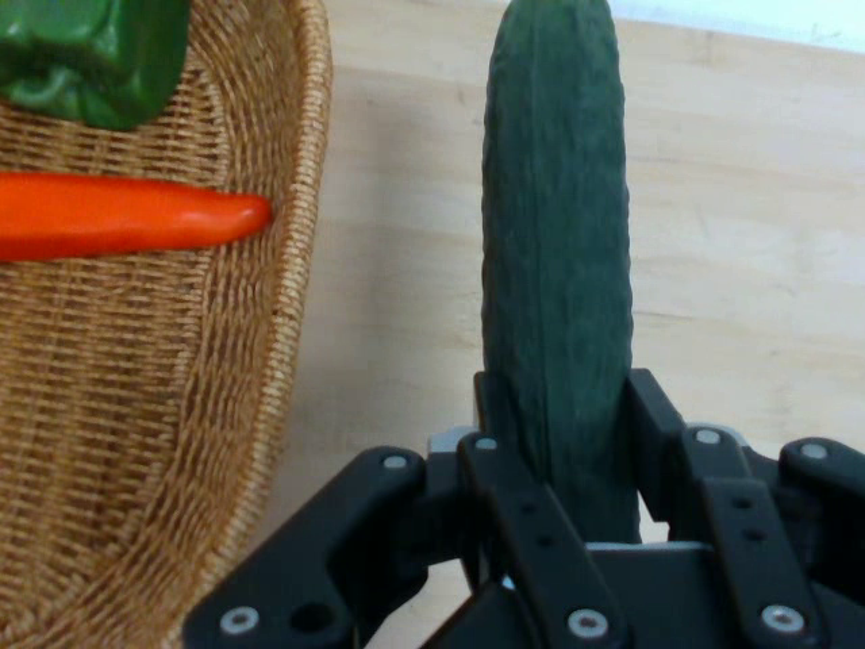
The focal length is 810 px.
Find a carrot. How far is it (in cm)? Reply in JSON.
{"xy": [130, 215], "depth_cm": 30.9}
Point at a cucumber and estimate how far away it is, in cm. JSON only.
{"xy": [558, 257], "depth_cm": 18.0}
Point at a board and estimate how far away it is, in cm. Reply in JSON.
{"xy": [731, 229], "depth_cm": 35.9}
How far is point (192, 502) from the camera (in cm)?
30.0
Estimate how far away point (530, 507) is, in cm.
12.0
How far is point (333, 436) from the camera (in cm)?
32.2
